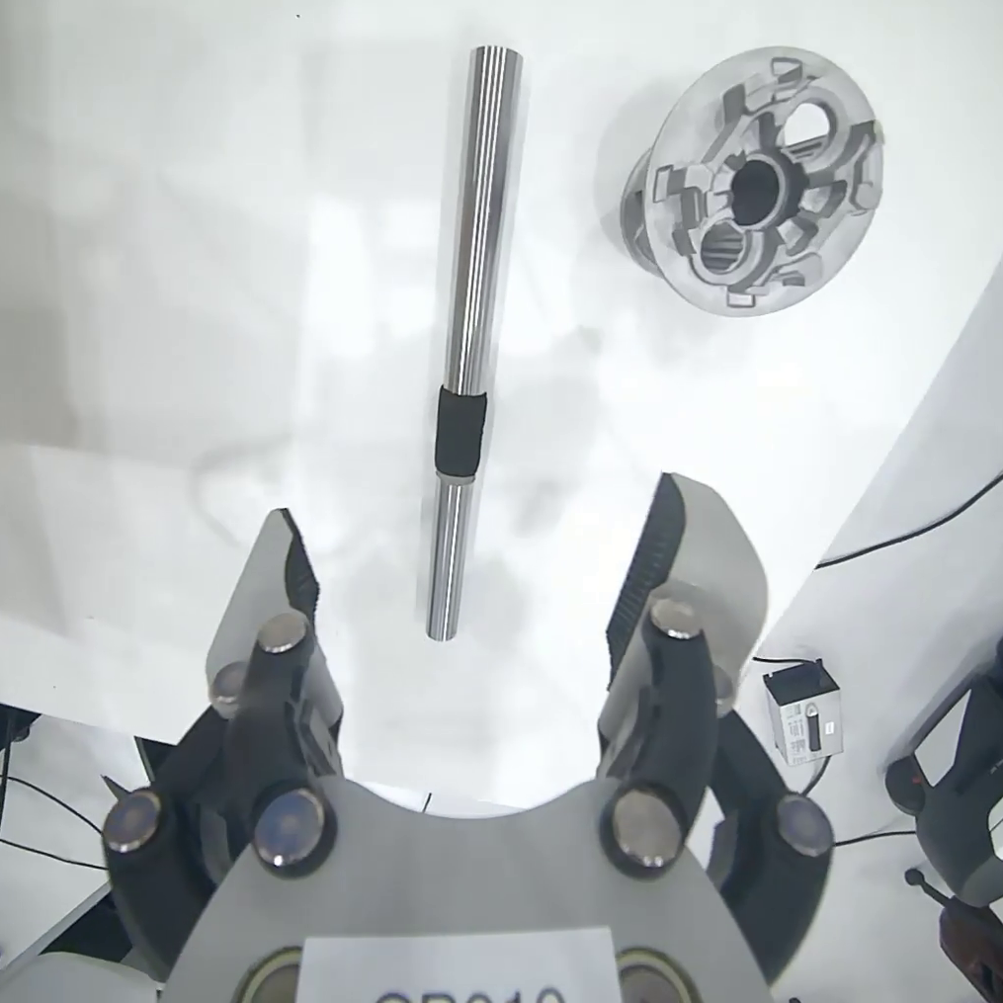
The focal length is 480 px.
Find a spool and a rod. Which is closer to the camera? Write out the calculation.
Spool: at (755, 218), depth ~ 11.5 cm
Rod: at (469, 345), depth ~ 17.4 cm
Depths: 11.5 < 17.4
Closer to the camera: spool
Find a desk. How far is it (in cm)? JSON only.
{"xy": [119, 206], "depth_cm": 16.6}
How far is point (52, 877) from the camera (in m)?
1.31
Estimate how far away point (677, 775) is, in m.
0.06
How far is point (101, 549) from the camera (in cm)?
23.6
